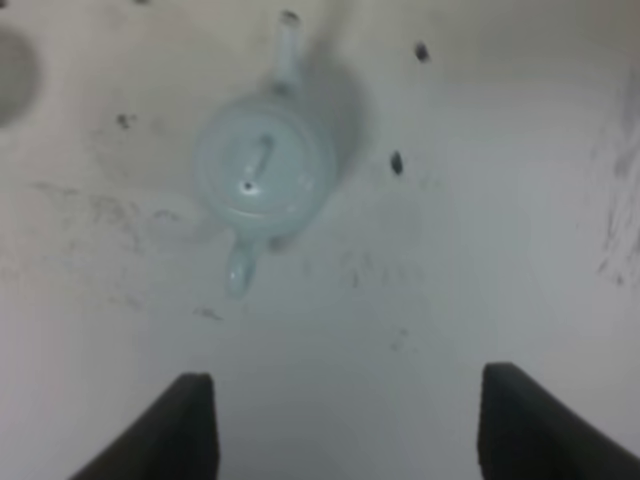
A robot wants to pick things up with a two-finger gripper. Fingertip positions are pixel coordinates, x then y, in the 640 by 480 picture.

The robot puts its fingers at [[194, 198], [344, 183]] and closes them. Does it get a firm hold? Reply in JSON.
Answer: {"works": true}

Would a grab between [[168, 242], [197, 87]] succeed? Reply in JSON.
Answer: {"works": false, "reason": "slips"}

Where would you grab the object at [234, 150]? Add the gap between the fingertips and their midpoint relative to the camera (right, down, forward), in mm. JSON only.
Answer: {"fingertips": [[244, 254], [290, 83]], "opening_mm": 85, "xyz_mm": [-25, -35, 290]}

